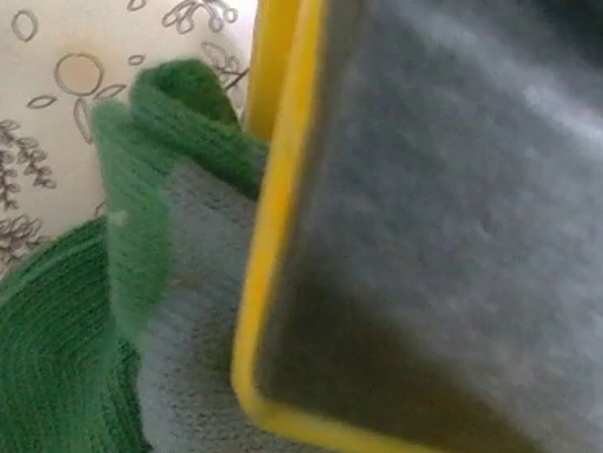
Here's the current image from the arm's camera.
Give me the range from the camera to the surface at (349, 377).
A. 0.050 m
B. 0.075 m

A.

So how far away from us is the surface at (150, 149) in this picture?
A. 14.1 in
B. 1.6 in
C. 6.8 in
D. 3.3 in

D.

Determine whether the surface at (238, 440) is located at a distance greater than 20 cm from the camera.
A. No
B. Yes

A.

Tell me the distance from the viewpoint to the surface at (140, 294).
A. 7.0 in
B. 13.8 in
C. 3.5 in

C.

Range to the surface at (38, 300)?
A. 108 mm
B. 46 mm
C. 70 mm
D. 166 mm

A.

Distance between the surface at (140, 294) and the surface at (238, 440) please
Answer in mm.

24 mm

